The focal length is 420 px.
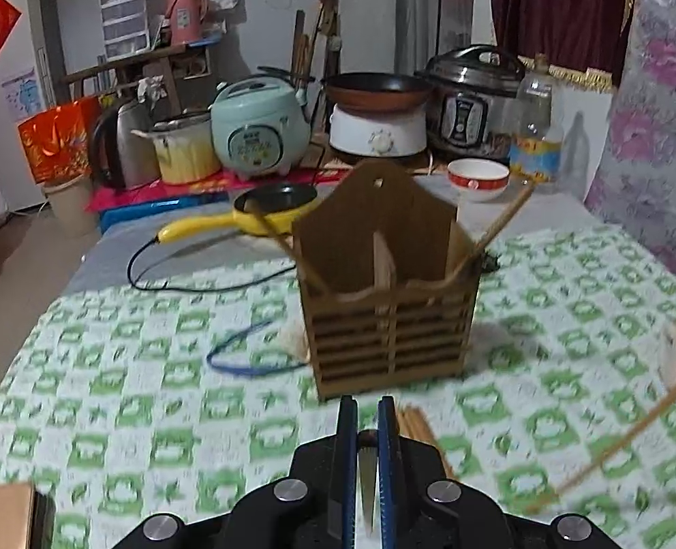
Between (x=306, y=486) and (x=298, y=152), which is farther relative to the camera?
(x=298, y=152)

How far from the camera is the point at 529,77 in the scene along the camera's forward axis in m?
0.728

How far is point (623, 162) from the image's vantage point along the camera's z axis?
65.1cm

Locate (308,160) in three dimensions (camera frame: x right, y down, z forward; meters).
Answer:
(-0.072, -0.269, 0.964)

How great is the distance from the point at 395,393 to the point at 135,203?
79.1cm

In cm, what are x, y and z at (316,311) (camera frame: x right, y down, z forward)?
(-1.6, 2.8, 32.0)

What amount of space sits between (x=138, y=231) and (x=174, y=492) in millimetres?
634

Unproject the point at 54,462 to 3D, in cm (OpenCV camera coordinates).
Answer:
(-27.9, 17.3, 30.6)

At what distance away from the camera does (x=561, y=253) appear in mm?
566

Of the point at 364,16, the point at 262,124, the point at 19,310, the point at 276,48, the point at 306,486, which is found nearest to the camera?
the point at 306,486

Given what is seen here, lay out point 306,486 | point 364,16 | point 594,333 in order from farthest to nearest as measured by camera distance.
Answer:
point 364,16 → point 594,333 → point 306,486

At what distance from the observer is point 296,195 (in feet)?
2.371

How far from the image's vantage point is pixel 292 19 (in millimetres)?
2054

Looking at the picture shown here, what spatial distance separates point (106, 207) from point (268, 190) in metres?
0.452

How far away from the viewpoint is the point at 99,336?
0.473 metres

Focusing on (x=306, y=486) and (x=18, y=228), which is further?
(x=18, y=228)

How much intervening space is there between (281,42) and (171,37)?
2.173 feet

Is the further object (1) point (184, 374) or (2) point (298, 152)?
(2) point (298, 152)

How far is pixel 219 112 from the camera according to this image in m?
0.838

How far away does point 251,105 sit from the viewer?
81.6 cm

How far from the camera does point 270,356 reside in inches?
16.77

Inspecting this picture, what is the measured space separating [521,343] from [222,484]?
32.5cm

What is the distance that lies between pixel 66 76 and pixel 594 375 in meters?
2.472
